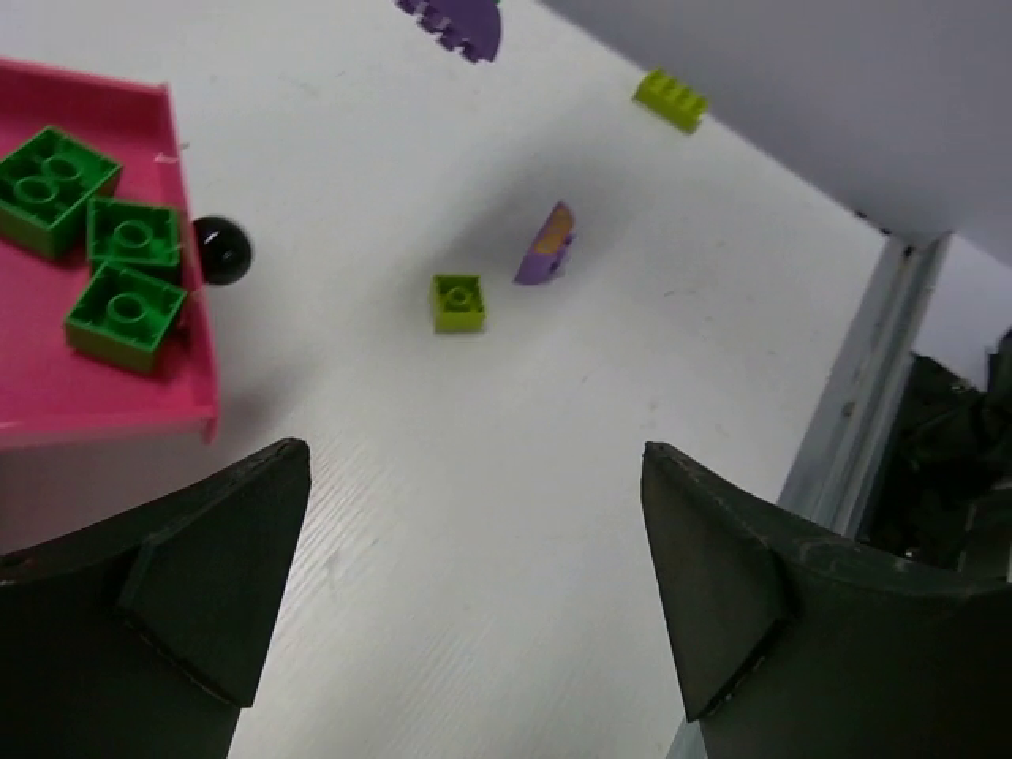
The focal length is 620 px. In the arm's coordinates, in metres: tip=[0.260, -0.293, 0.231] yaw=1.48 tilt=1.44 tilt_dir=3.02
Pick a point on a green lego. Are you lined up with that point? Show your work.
Green lego: pixel (120, 320)
Spot straight below the gripper: (381, 621)
Gap right in the image ≈ -0.118 m
Gap up in the image ≈ 0.077 m
Image right, in the arm's axes = (cos(yaw), sin(yaw)) = (cos(1.48), sin(1.48)) = (0.091, 0.996)
Image up, in the arm's axes = (-sin(yaw), cos(yaw)) = (-0.996, 0.091)
Move = gap right * image right + gap up * image up = -0.118 * (0.091, 0.996) + 0.077 * (-0.996, 0.091) = (-0.087, -0.111) m
New position = tip + move = (0.260, -0.293) + (-0.087, -0.111) = (0.173, -0.404) m
Length of the move = sqrt((-0.087)^2 + (-0.111)^2) = 0.141 m
Lined up (within 0.02 m)? 0.141 >= 0.02, so no
